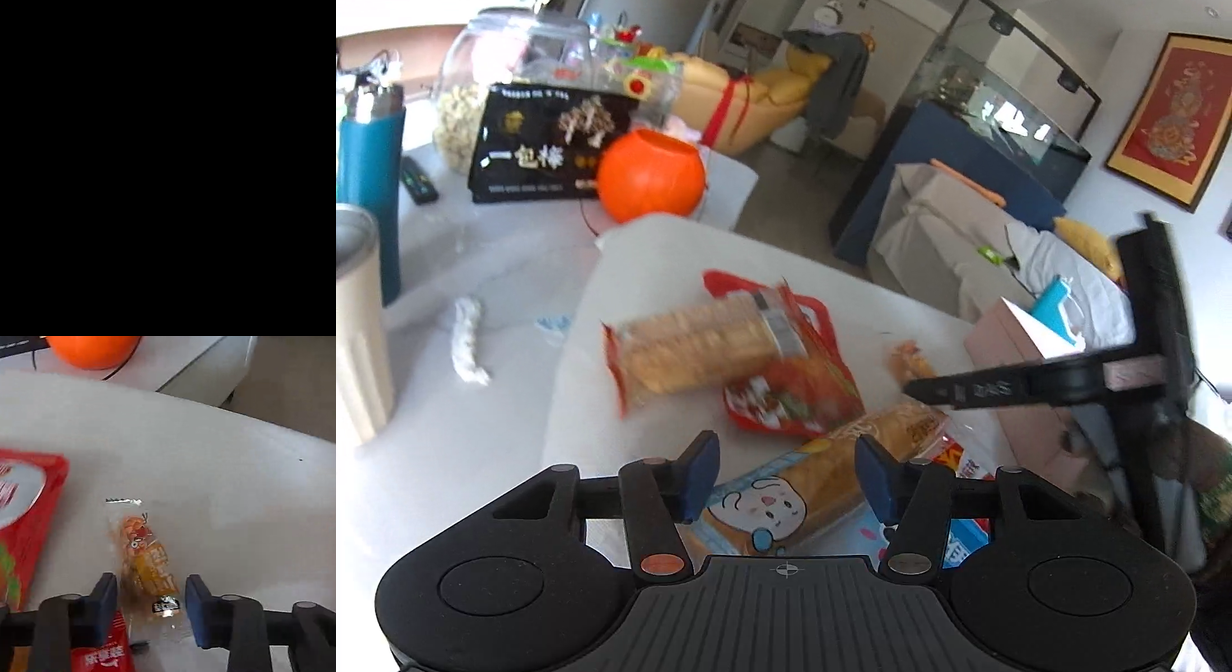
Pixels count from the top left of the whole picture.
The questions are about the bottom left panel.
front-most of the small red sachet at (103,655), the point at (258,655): The point at (258,655)
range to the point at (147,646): 15.0 cm
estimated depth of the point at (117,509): 19.1 cm
